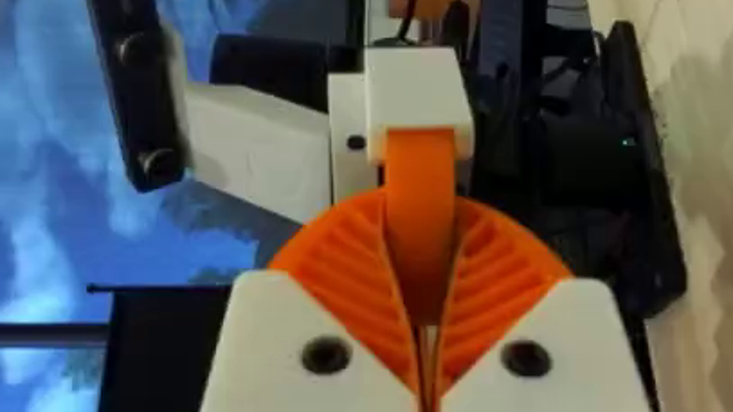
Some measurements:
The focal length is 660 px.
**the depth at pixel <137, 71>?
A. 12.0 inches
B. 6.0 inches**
A

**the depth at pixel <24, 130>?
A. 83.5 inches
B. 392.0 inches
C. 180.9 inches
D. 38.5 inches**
A

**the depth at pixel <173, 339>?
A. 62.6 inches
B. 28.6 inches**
A

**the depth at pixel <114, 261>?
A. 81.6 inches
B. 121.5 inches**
A

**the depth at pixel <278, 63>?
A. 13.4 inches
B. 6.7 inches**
A

